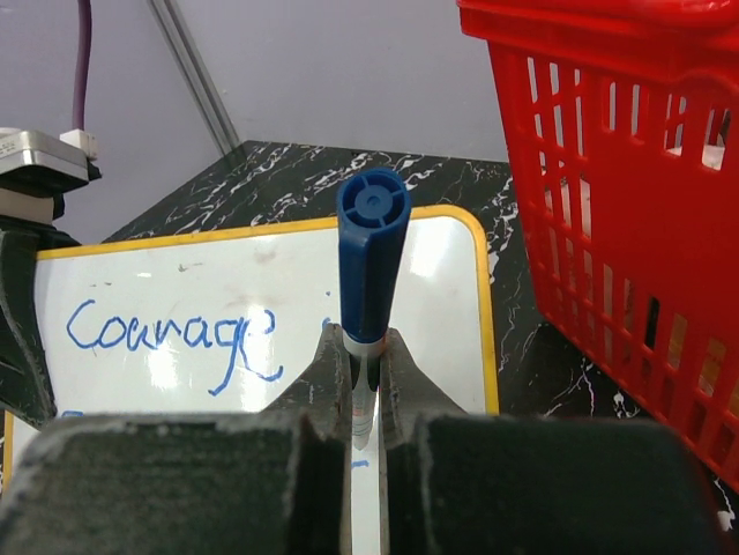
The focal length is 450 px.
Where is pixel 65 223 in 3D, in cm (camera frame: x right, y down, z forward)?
(-43.5, -8.3, 63.0)

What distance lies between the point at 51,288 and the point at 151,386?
99 mm

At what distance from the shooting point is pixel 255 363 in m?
0.237

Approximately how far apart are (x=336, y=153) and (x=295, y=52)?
146 millimetres

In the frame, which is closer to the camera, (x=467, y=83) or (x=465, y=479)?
(x=465, y=479)

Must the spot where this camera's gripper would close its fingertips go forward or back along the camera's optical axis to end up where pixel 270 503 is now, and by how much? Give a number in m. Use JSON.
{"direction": "back", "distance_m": 0.111}

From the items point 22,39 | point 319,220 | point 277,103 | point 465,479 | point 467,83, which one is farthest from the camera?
point 277,103

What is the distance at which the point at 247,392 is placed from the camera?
9.28 inches

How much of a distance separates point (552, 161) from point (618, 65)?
80mm

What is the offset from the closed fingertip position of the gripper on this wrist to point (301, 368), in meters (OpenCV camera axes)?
(-0.035, 0.024, 0.080)

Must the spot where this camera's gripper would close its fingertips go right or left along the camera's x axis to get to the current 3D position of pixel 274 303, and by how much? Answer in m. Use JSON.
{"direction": "left", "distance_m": 0.050}

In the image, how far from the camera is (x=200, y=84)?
73.3 cm

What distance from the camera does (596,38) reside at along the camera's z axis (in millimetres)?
162

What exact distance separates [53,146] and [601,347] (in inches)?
14.32

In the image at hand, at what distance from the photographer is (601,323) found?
0.272 meters

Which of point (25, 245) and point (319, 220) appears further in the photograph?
point (25, 245)

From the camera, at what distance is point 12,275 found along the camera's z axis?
27.0 cm

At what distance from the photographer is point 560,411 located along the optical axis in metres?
0.302

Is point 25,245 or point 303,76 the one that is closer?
point 25,245

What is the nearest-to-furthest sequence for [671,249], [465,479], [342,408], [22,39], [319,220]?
[465,479] < [342,408] < [671,249] < [319,220] < [22,39]

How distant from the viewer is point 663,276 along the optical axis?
20.3 centimetres

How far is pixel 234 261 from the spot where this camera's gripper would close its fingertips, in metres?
0.123

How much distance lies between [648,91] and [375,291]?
0.456 ft

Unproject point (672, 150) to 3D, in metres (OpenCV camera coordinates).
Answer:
(0.113, -0.050, 0.170)

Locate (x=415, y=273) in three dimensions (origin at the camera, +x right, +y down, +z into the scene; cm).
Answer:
(2.0, -0.4, 21.8)

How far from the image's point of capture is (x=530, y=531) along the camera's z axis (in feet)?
0.097

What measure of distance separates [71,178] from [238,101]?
20.36 inches
